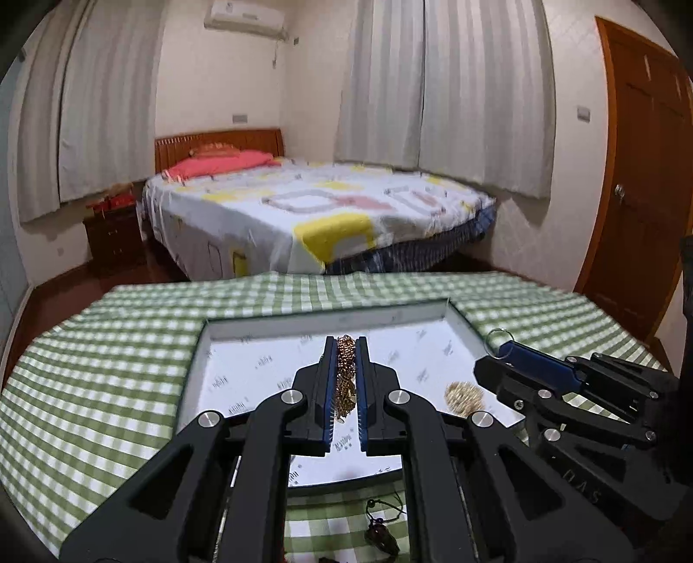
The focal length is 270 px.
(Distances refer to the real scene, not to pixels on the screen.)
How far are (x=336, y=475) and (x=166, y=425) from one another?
172 millimetres

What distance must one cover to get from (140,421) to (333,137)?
2.438 m

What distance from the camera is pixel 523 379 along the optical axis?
103mm

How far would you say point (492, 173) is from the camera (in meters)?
1.341

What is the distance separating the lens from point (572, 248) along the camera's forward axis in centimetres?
118.8

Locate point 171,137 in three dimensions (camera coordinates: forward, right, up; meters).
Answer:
(1.689, -1.517, 1.224)

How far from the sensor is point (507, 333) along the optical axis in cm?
34.4

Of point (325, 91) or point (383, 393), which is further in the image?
point (325, 91)

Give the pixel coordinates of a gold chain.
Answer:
(345, 373)

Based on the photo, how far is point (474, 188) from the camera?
1495 millimetres

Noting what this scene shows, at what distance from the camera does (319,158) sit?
7.716ft

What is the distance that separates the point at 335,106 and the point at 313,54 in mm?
715

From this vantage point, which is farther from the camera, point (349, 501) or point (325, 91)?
point (325, 91)

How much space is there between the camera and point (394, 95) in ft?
5.024

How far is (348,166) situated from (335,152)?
253mm

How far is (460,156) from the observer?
1429 mm

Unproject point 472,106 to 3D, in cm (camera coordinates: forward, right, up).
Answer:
(123.5, 75.7, 104.7)

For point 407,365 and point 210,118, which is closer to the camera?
point 407,365
